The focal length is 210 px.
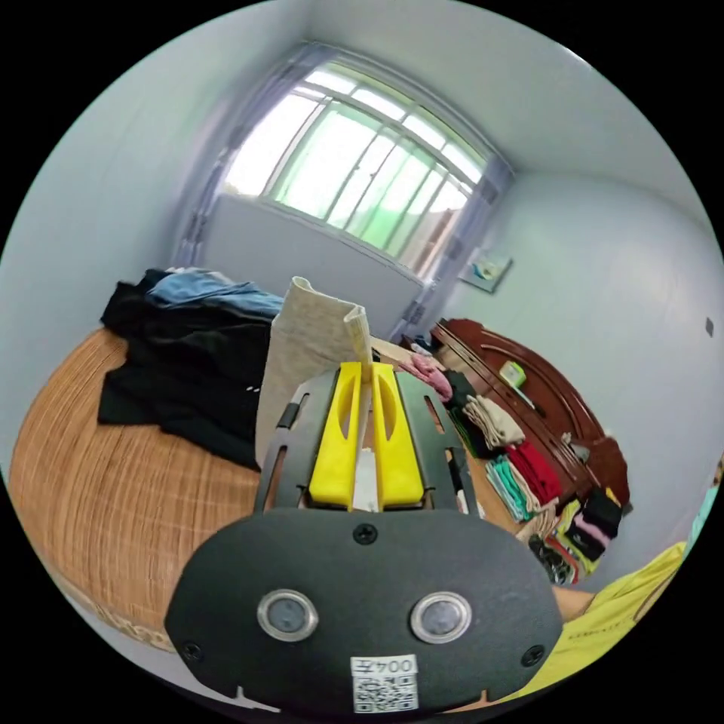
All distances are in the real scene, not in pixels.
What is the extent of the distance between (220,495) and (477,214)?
12.911 feet

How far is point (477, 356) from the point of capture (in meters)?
2.156

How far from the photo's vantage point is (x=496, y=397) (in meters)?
1.774

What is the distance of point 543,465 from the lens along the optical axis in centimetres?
94.7

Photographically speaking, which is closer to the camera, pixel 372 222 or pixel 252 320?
pixel 252 320

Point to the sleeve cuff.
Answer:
[316, 332]

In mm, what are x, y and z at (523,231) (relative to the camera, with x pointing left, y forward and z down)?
(-2085, 1977, -1817)

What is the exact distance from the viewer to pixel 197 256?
1.768 meters

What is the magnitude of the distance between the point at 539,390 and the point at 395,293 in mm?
2136

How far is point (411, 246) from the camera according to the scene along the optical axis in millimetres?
2735

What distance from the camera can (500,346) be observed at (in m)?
2.046

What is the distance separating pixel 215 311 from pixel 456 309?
2.906m

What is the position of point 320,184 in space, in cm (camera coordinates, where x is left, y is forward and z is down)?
(53.2, 195.1, -223.3)

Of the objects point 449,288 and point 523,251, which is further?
point 449,288

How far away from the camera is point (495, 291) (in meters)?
2.271

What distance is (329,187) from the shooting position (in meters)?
1.998

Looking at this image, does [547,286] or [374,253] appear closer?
[547,286]

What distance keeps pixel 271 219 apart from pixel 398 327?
2.229m
